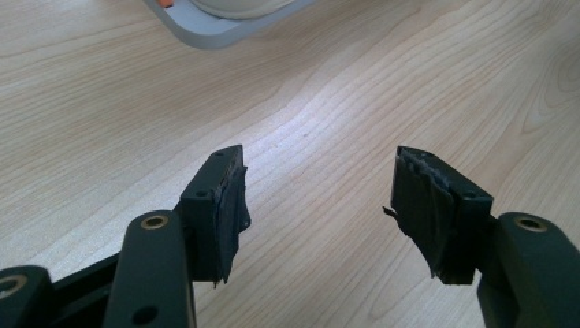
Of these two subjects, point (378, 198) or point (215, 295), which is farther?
point (378, 198)

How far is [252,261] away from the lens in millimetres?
143

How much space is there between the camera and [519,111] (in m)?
0.23

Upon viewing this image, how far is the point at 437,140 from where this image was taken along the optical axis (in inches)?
7.87

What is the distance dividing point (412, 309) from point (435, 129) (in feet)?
0.38

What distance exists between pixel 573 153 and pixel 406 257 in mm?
178

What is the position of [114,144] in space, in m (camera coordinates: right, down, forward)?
(-0.088, -0.010, 0.148)

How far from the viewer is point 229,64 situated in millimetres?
182

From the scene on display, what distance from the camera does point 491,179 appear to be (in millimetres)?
199

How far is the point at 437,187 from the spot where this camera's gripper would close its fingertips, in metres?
0.04

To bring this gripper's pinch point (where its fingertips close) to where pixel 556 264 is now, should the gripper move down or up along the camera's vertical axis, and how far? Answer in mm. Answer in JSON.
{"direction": "down", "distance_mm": 17}

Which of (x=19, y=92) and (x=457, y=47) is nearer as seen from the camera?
(x=19, y=92)

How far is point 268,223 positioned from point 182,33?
0.401ft

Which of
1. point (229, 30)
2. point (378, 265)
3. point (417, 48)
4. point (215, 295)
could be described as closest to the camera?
point (215, 295)

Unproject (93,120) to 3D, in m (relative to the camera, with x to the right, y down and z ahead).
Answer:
(-0.100, -0.022, 0.149)

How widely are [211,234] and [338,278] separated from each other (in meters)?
0.10

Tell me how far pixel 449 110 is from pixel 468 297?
0.408 feet

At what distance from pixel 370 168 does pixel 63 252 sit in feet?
0.52

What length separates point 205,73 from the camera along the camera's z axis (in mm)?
176

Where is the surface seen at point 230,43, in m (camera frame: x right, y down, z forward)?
(-0.038, -0.077, 0.187)

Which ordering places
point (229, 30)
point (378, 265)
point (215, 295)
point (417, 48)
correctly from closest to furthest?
point (215, 295)
point (378, 265)
point (229, 30)
point (417, 48)

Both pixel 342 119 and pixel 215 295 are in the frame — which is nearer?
pixel 215 295

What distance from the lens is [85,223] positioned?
0.13 m

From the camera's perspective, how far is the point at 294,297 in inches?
5.59

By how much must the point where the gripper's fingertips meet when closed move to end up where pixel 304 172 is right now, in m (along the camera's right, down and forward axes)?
(-0.002, 0.003, 0.056)

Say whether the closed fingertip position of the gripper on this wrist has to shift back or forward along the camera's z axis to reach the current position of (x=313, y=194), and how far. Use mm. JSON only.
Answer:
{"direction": "forward", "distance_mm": 52}

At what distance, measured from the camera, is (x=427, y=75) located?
221 millimetres
